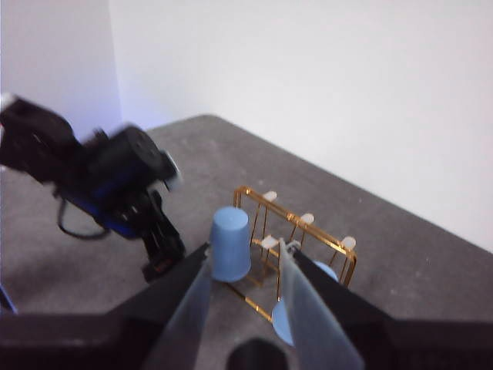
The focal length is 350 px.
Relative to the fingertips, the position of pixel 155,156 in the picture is higher.
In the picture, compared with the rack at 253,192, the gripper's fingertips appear lower.
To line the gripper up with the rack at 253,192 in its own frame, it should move 0.3 cm right and 15.1 cm down.
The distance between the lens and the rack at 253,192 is 58.1 cm.
